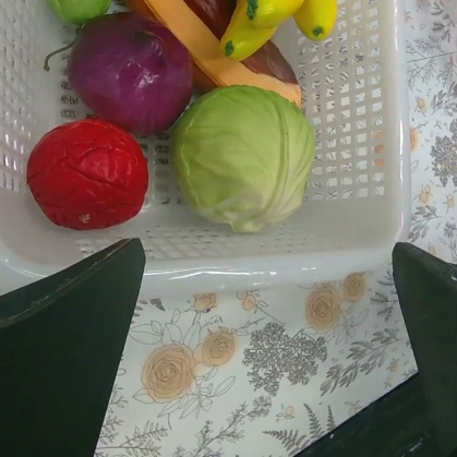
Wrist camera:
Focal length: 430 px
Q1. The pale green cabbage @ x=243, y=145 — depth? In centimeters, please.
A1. It's roughly 25.4 centimeters from the lens.

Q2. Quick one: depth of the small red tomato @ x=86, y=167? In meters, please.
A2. Maybe 0.222 meters.

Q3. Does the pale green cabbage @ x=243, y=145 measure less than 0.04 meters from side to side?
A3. nope

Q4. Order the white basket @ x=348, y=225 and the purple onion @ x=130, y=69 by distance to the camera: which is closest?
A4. Pretty sure it's the purple onion.

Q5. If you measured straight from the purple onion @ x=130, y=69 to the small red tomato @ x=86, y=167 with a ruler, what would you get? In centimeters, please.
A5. About 6.4 centimeters.

